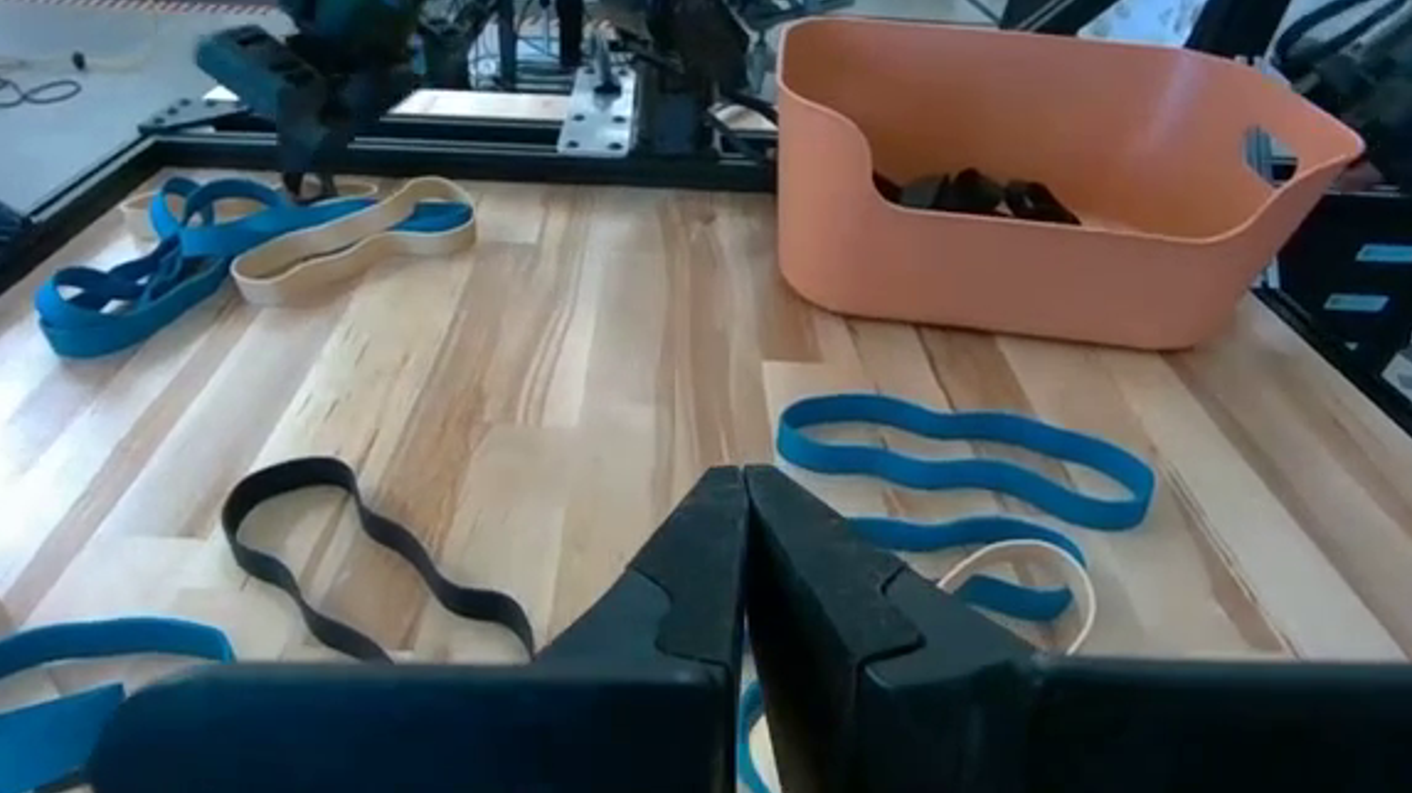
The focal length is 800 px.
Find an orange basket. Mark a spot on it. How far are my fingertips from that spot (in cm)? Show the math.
Where the fingertips would meet: at (749, 505), depth ≈ 11.0 cm
Orange basket: at (1117, 121), depth ≈ 51.2 cm
Forward = object depth − fingertip depth = 51.2 − 11.0 = 40.2 cm
Right of the fingertips ≈ 27.6 cm
Down from the fingertips ≈ -17.7 cm
Distance = √(forward² + right² + down²) = √(40.2² + 27.6² + (-17.7)²) = 51.9 cm
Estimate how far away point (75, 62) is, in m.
3.45
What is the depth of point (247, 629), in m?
0.27
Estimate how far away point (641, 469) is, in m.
0.34
